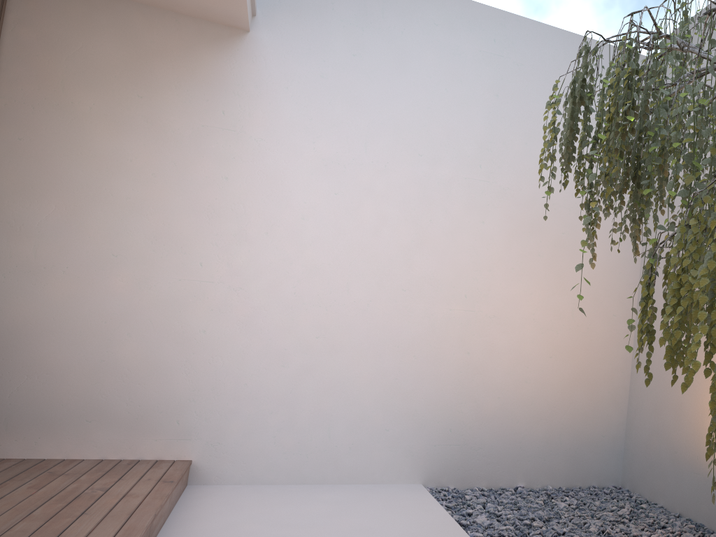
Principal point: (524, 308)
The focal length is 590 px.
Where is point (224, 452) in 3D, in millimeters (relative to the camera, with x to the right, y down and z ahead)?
(-1667, 810, 3312)

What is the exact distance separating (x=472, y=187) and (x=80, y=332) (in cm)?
233

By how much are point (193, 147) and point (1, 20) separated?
3.36ft

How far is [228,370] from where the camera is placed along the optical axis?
10.9 feet

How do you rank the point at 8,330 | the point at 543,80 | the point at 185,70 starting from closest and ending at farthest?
1. the point at 8,330
2. the point at 185,70
3. the point at 543,80

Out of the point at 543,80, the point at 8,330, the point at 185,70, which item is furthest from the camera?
the point at 543,80

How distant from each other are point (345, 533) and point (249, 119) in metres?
2.39

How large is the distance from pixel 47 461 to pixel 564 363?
295 centimetres

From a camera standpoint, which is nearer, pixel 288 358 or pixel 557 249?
pixel 288 358

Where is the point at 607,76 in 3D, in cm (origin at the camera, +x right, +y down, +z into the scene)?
(28, -82, 209)

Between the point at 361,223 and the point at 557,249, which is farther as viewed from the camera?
the point at 557,249

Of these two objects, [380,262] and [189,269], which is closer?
[189,269]

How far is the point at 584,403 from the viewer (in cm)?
419

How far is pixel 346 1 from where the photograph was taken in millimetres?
3635

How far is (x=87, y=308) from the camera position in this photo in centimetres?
308

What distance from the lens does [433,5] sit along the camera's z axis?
385 centimetres

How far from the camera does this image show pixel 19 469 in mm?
2760

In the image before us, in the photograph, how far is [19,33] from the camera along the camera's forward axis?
3.01 m

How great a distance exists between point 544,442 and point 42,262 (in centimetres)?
307

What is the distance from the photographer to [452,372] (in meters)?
3.83

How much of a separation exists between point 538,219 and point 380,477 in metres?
1.97

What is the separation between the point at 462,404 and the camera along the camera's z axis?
385cm

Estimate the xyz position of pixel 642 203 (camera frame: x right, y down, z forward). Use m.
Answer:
(0.41, -0.37, 2.04)
